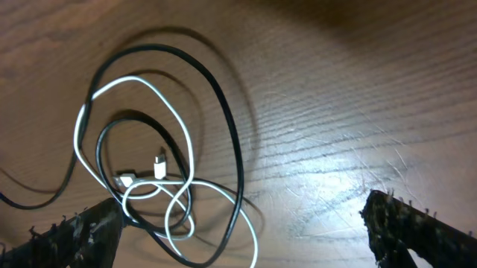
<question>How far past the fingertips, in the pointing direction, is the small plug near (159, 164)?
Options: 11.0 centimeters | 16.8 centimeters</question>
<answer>11.0 centimeters</answer>
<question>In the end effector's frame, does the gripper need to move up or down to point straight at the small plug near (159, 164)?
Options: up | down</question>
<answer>down</answer>
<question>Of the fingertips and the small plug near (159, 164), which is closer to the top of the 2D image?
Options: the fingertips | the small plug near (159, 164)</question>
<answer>the small plug near (159, 164)</answer>
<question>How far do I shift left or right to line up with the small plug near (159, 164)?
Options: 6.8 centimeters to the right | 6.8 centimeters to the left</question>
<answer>6.8 centimeters to the left</answer>
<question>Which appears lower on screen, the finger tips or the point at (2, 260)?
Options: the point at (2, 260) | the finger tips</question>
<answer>the point at (2, 260)</answer>
